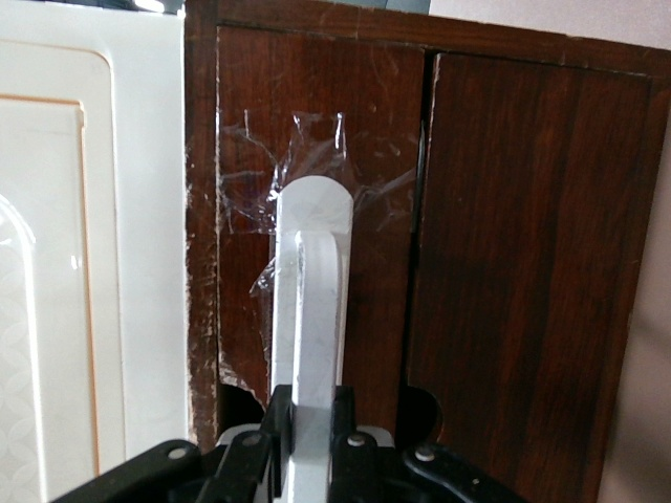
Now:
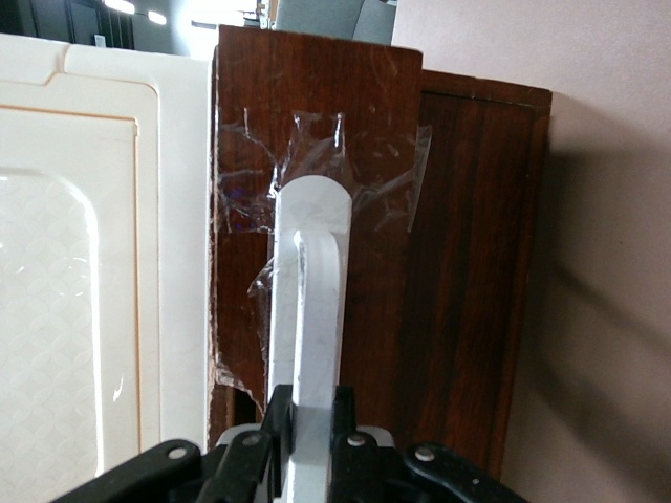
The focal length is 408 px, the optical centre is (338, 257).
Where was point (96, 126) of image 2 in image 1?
[25, 112]
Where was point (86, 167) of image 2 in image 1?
[13, 170]
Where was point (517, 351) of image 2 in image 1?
[612, 418]
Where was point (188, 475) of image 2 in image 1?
on the gripper
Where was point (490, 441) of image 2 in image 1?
out of view
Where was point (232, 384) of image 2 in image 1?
moved
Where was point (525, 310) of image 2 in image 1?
[626, 363]
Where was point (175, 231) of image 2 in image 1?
[140, 258]
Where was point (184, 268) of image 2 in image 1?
[153, 310]
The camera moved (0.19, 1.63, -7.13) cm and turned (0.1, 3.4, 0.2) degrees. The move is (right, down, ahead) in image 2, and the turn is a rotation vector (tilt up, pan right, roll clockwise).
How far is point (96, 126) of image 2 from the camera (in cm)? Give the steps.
Same point in image 1: (25, 112)
Lens distortion: small
Corrected for the turn = (25, 112) rotated by (-0.1, -3.4, -0.2) degrees = (-16, 107)
Parallax in x = -16 - 96 = -112 px
Pixels from centre = -16 - 338 = -354 px
Depth = (focal length * move right - pixels from centre * move ahead) / parallax = (408 * 0.19 - (-354) * (-7.13)) / (-112) = (77.52 - 2524.02) / (-112) = -2446.5 / (-112) = 21.8 cm
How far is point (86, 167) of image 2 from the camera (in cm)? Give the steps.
Same point in image 1: (13, 170)
Lens distortion: small
Corrected for the turn = (13, 170) rotated by (-0.1, -3.4, -0.2) degrees = (-29, 168)
Parallax in x = -29 - 86 = -115 px
Pixels from centre = -29 - 338 = -367 px
Depth = (focal length * move right - pixels from centre * move ahead) / parallax = (408 * 0.19 - (-367) * (-7.13)) / (-115) = (77.52 - 2616.71) / (-115) = -2539.19 / (-115) = 22.1 cm
